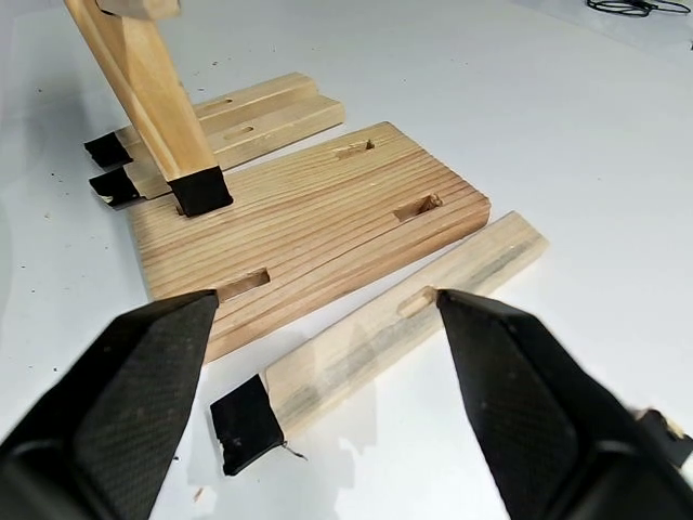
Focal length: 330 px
| farthest of point (588,211) and point (296,423) | point (588,211) |
| point (152,366) camera distance | 6.8 cm |
| camera-to-point (168,402) distance | 7.3 cm |
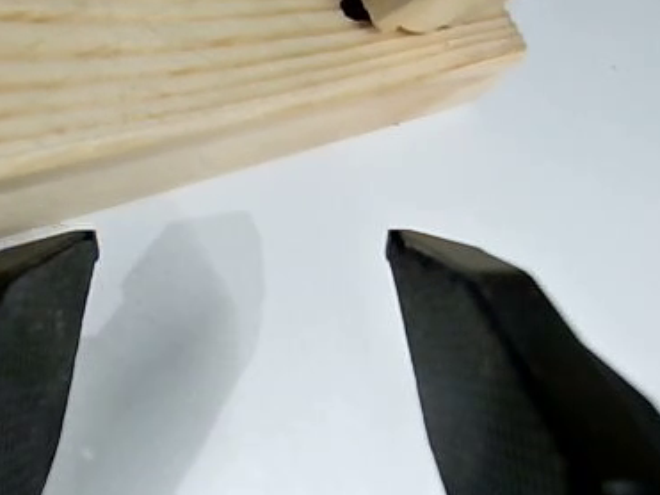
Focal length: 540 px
| farthest of point (59,193) and point (324,9) | point (324,9) |
| point (417,154) camera distance | 17.0 cm |
| camera-to-point (321,2) distance | 12.9 cm |
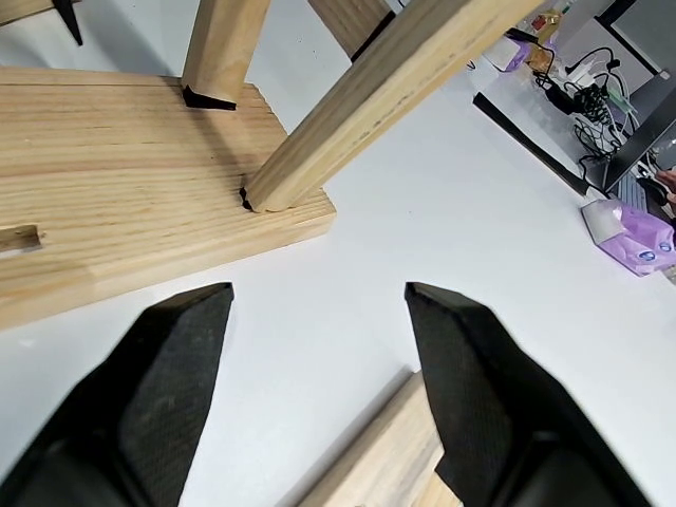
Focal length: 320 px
| farthest of point (294,137) and point (390,212) | point (390,212) |
| point (494,338) camera distance | 6.6 cm |
| camera-to-point (604,245) distance | 49.7 cm |
